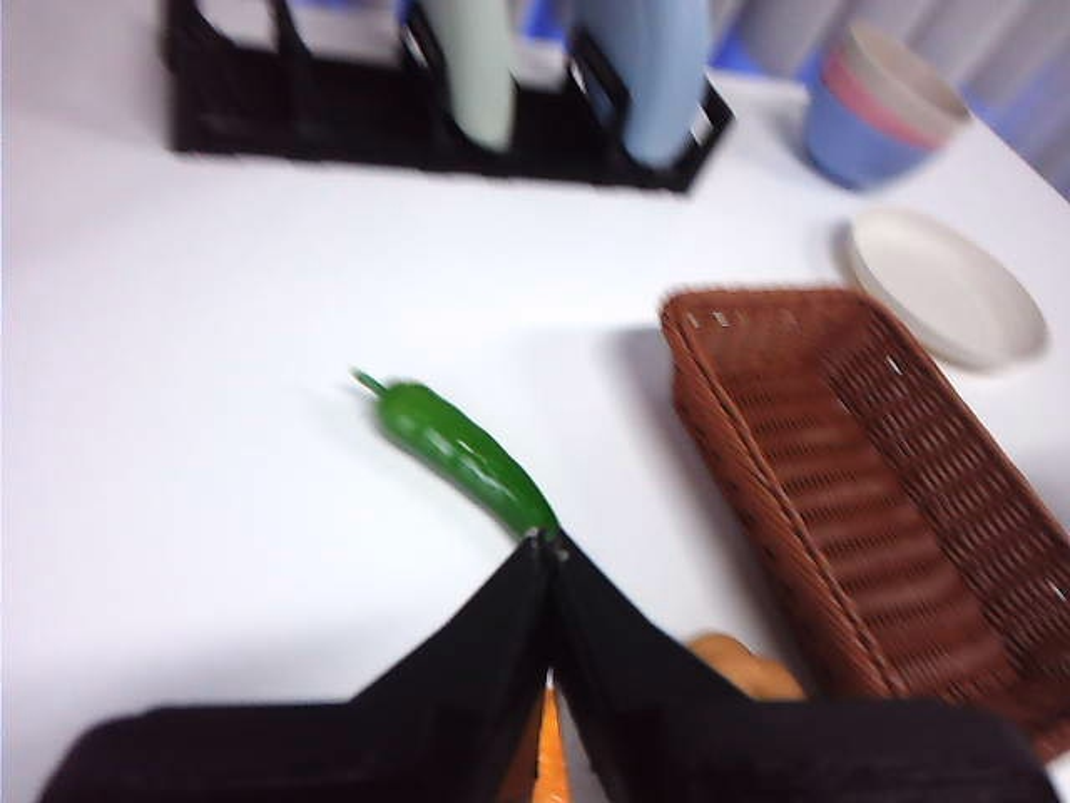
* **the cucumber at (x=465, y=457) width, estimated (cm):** 3.1
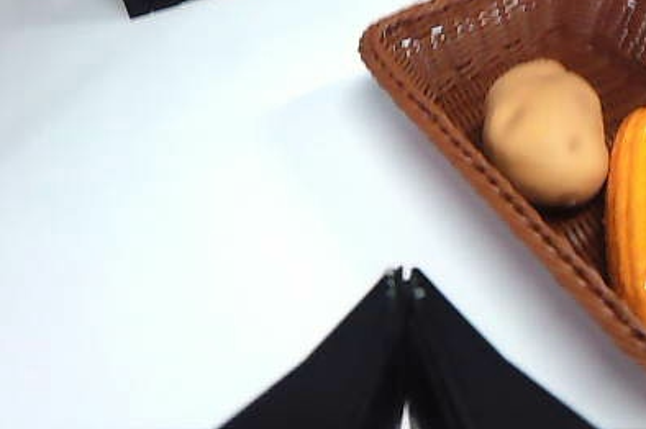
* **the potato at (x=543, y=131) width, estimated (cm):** 6.4
